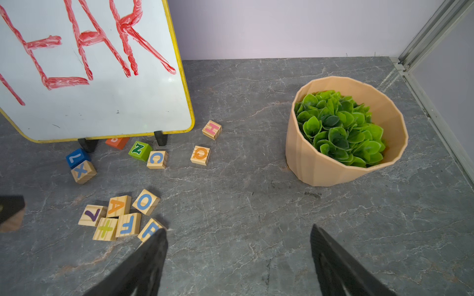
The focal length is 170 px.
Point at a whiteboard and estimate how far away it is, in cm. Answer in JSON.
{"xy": [78, 58], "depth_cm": 25.6}
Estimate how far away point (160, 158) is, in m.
0.314
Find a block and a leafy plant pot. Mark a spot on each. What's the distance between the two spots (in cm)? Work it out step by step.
Block: at (145, 204), depth ≈ 27.8 cm
Leafy plant pot: at (320, 171), depth ≈ 21.6 cm
Gap in the image plane ≈ 26.8 cm
Depth gap = 27.8 − 21.6 = 6.2 cm
Distance = √(gap in the image plane² + depth gap²) = √(26.8² + 6.2²) = 27.5 cm
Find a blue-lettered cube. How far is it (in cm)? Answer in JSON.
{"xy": [79, 155], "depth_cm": 32.4}
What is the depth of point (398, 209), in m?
0.270
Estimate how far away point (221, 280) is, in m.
0.237
